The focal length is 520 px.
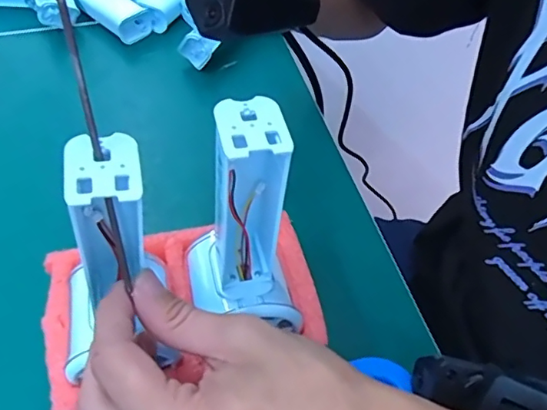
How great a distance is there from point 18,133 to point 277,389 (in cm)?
36.3

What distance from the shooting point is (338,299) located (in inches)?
13.11

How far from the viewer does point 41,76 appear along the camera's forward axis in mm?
476

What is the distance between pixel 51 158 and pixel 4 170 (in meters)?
0.04

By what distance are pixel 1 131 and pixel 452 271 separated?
1.276 ft

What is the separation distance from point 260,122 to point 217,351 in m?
0.09

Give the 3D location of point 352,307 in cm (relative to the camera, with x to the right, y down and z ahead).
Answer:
(4.9, 6.4, 33.1)

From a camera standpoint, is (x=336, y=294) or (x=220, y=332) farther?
(x=336, y=294)

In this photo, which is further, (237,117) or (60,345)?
(60,345)

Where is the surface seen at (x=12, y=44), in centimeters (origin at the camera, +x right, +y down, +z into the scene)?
(-25.9, -16.0, 49.7)

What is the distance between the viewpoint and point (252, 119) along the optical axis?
197 millimetres

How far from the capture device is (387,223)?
0.56 meters

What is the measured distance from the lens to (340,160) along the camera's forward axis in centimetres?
40.4

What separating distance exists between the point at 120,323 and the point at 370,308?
0.607ft

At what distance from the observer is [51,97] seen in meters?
0.46

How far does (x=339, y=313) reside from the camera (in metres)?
0.33

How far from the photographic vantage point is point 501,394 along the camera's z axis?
9.20 inches

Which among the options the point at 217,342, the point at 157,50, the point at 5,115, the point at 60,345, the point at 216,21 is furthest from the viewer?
the point at 157,50

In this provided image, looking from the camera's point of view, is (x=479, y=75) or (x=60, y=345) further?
(x=479, y=75)

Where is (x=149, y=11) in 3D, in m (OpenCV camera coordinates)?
(-0.121, -0.189, 0.497)

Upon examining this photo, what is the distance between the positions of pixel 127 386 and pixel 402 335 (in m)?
0.20

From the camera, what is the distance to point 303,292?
11.27 inches

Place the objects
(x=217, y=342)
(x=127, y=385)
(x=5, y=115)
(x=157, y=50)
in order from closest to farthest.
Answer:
(x=127, y=385) < (x=217, y=342) < (x=5, y=115) < (x=157, y=50)
